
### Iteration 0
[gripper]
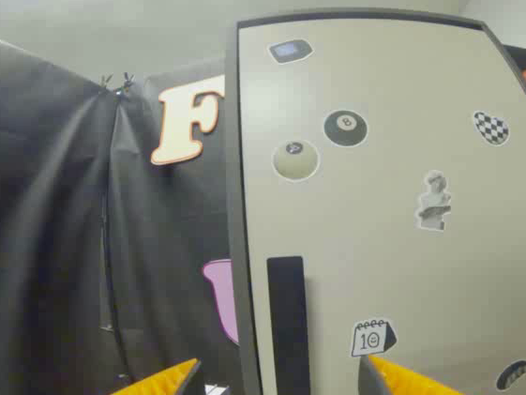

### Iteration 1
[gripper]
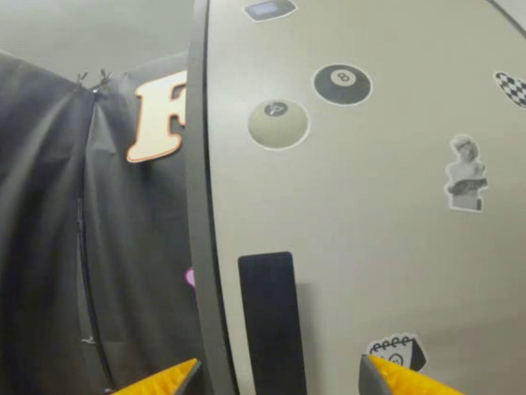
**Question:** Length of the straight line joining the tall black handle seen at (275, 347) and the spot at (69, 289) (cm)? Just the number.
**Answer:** 92.5

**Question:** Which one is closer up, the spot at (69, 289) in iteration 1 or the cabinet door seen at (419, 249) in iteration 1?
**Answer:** cabinet door seen at (419, 249) in iteration 1

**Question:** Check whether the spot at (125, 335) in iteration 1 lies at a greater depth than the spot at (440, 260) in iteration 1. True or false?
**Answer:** true

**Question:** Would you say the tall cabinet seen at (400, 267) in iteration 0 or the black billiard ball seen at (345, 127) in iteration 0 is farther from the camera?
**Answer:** black billiard ball

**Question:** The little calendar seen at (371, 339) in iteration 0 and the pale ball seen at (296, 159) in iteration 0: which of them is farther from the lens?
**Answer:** pale ball

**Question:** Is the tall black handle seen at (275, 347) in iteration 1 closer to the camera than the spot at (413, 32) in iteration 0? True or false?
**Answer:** true

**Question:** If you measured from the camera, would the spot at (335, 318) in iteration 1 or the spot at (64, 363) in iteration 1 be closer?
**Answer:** spot at (335, 318) in iteration 1

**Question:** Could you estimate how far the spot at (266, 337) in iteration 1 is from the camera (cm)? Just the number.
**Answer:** 17.0

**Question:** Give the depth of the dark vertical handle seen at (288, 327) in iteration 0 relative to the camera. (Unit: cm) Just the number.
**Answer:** 25.1

